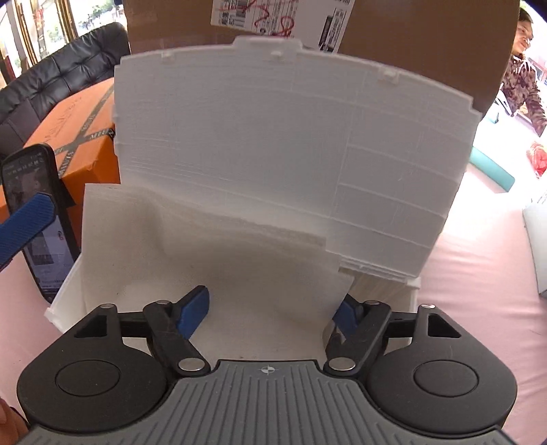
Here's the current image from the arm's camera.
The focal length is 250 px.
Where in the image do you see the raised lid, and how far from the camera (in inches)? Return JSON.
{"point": [290, 143], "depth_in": 4.6}
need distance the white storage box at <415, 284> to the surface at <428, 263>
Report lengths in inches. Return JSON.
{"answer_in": 5.6}
